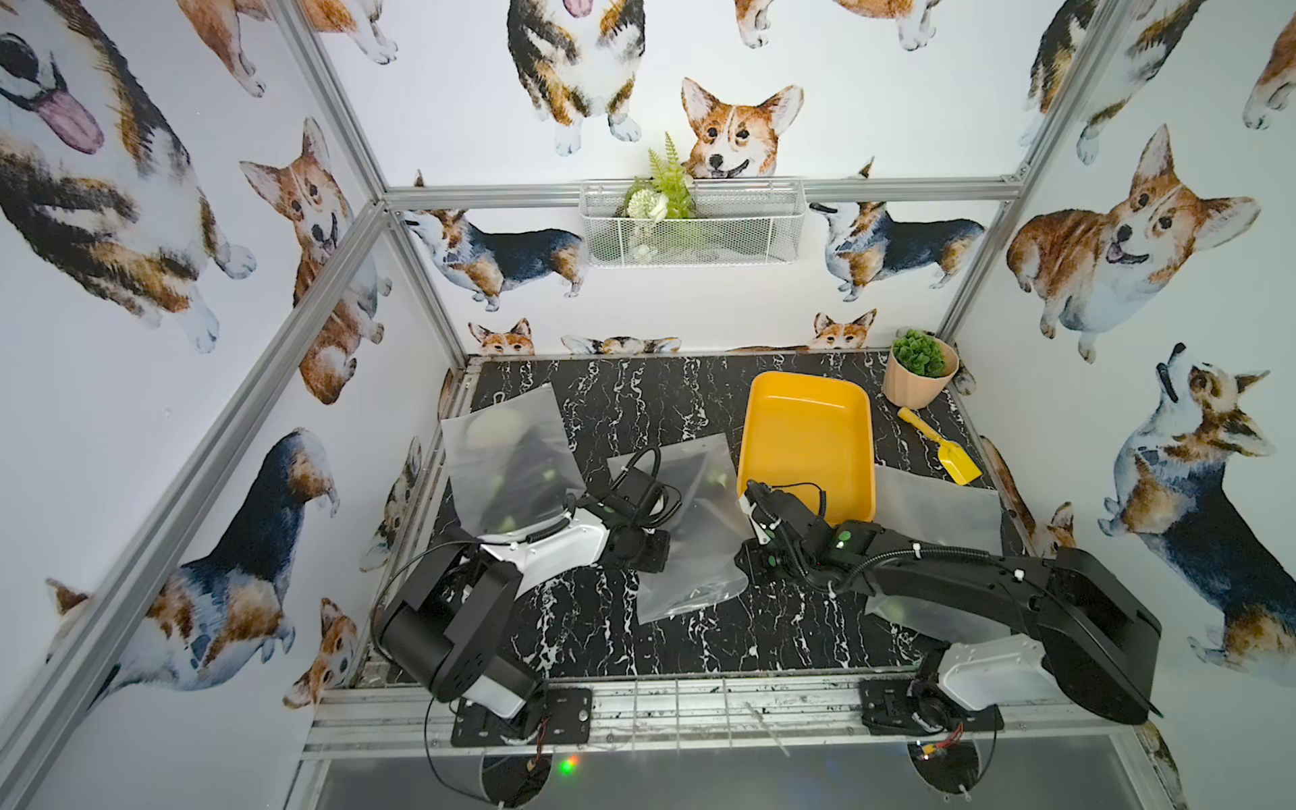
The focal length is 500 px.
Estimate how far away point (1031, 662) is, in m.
0.513
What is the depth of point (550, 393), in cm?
114.0
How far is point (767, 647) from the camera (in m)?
0.818
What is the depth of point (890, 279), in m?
1.132
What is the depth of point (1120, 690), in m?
0.421
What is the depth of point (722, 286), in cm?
113.1
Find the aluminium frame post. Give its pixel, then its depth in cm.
(375, 223), 92.0 cm
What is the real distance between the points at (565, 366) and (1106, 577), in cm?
105.1
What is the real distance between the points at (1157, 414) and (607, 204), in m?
0.929
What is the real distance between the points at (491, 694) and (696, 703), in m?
0.343
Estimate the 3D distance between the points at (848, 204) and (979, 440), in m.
0.604
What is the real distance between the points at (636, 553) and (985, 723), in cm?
56.9
